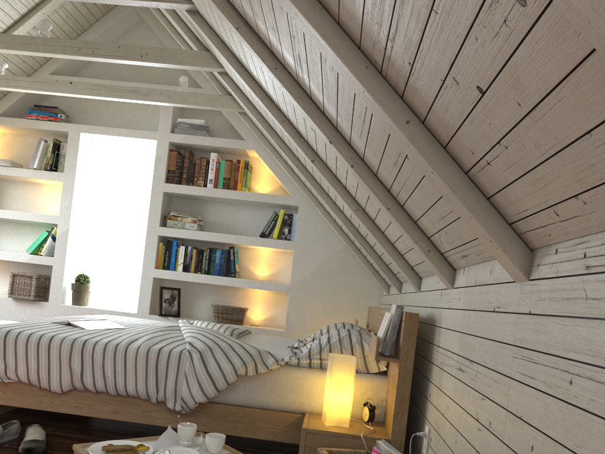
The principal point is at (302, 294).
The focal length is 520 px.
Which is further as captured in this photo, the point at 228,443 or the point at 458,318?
the point at 228,443

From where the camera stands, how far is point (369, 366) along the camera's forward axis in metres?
2.09

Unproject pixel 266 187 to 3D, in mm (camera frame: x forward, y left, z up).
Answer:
(4096, 286, 842)

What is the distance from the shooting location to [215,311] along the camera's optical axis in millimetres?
3885

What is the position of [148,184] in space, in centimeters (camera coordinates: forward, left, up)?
(432, 128, 92)

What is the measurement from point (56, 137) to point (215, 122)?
1309mm

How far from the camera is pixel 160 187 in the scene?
394 centimetres

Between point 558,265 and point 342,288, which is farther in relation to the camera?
point 342,288

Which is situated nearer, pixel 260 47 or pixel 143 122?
pixel 260 47

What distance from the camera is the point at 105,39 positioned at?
13.4ft

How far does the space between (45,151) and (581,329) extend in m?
4.23

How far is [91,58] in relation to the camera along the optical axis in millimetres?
2831

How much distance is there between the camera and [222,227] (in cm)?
411

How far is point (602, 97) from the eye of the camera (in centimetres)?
52

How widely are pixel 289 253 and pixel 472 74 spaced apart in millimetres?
3395

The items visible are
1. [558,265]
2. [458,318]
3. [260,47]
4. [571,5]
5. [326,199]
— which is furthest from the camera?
[326,199]

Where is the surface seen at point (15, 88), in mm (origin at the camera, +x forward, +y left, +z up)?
(3465, 1913, 1370)

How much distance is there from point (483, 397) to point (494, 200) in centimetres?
44

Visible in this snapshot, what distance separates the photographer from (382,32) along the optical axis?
2.76 feet

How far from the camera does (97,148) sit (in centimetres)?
418

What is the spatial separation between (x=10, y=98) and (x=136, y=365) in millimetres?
3131

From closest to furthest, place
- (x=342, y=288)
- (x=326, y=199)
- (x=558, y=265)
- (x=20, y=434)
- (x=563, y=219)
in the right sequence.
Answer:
(x=563, y=219), (x=558, y=265), (x=20, y=434), (x=326, y=199), (x=342, y=288)

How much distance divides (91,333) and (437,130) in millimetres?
1814
